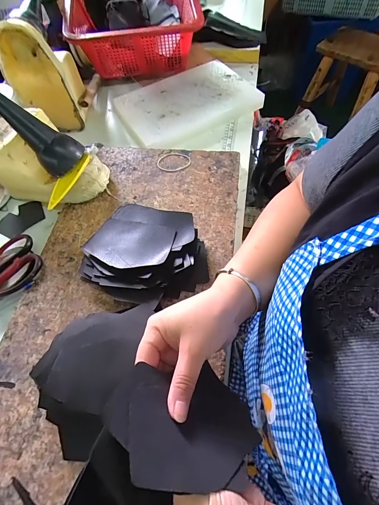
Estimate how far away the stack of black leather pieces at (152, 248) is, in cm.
40.6
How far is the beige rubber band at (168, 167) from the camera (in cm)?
54.1
